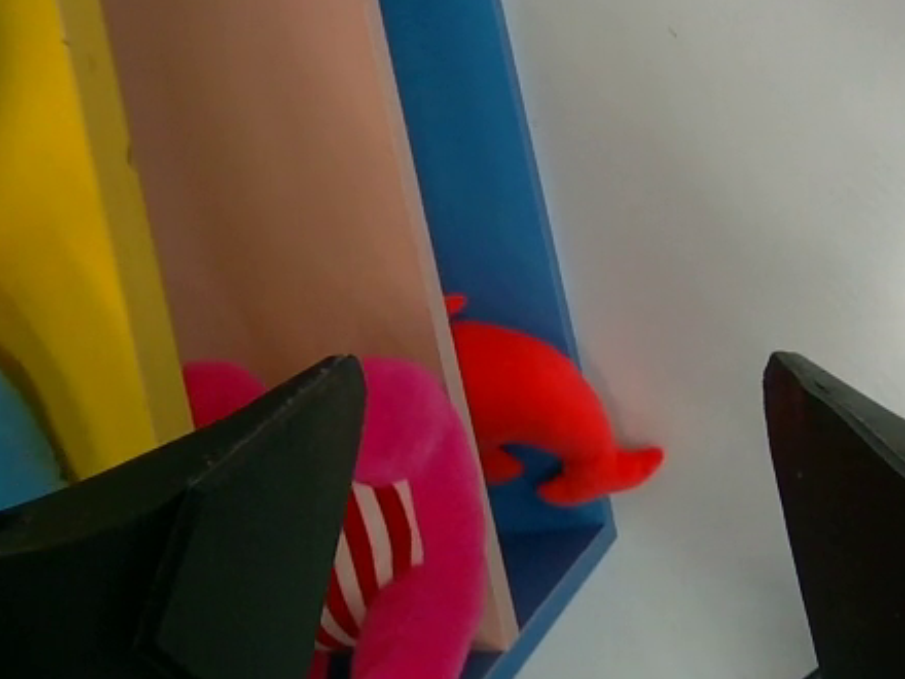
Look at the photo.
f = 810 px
The along-axis distance from the fingertips to the yellow board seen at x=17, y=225 works out to 50 millimeters.
The Euclidean distance from the gripper fingertips to the pink-footed toy seen at x=406, y=595 is 132 millimeters.
From the hand's current position, the yellow board is to the left.
